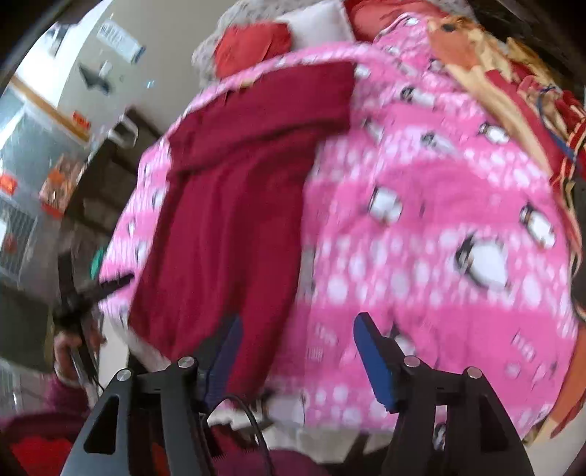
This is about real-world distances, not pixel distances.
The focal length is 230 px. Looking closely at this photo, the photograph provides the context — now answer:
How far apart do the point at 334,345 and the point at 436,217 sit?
14.1 cm

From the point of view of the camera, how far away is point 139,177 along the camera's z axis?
0.611m

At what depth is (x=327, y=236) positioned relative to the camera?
21.9 centimetres

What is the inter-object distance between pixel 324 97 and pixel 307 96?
0.089 ft

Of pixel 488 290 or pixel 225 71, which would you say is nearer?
pixel 488 290

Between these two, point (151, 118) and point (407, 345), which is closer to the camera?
point (407, 345)

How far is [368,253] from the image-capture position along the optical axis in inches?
7.65

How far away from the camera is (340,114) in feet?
0.753

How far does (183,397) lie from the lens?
5.5cm

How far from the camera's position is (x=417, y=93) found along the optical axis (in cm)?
21.7

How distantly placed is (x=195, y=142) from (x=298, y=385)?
0.460 m

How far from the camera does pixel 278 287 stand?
211 mm

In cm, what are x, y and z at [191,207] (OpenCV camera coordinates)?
(-17.5, -8.9, 34.8)

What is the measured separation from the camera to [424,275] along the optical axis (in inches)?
6.47

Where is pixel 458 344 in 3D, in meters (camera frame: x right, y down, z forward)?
(0.128, 0.066, 0.134)

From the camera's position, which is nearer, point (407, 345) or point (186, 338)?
point (407, 345)

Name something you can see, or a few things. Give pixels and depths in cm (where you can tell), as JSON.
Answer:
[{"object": "garment", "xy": [234, 204], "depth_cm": 24.7}, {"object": "orange patterned blanket", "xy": [505, 95]}]

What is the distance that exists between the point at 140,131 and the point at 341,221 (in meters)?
2.172
